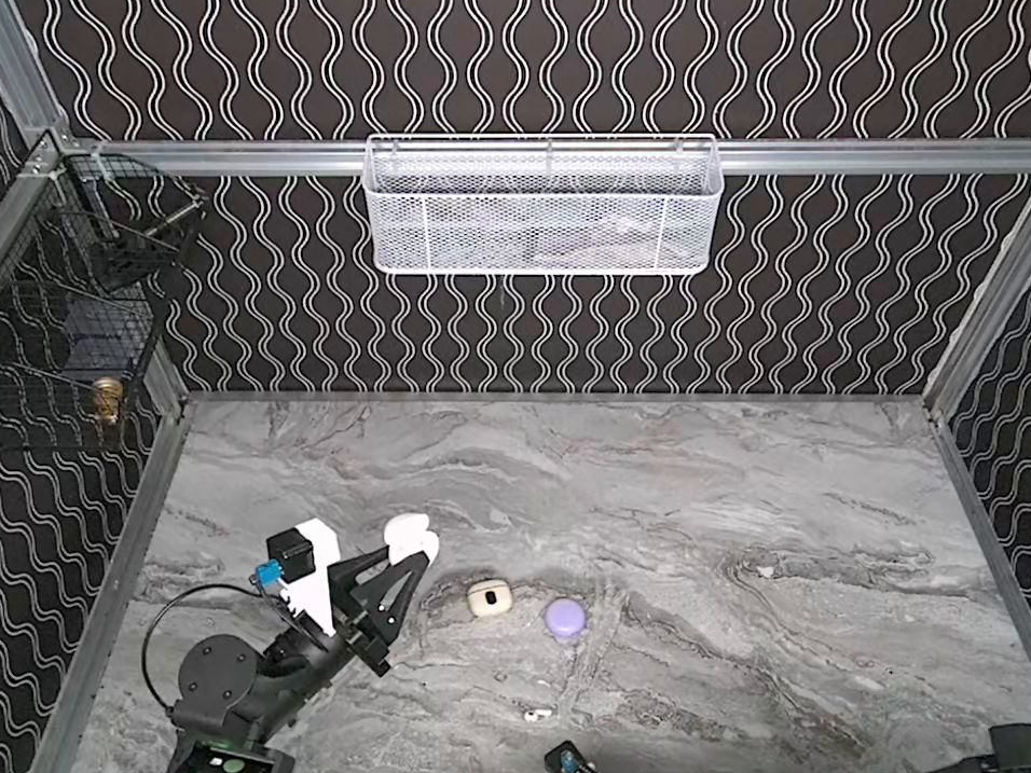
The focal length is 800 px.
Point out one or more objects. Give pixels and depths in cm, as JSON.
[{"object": "black wire basket", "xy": [50, 336], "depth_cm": 95.5}, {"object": "white wire mesh basket", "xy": [467, 206], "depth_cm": 103.8}]
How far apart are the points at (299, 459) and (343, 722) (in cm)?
40.3
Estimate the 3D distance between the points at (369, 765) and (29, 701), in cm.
40.7
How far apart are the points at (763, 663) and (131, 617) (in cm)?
77.8
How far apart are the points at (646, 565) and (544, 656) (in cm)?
18.8
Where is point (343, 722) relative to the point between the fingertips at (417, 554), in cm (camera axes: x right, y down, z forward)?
-10.8, 20.8, 19.2
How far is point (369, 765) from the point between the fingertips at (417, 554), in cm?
30.4
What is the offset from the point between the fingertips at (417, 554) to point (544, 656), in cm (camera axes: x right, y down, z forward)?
12.2, 14.3, 24.3
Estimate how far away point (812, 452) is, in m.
1.17
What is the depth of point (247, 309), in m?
1.15
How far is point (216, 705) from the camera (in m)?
0.57
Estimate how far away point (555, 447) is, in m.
1.17
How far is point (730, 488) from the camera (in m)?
1.12
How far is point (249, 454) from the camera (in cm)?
116.2
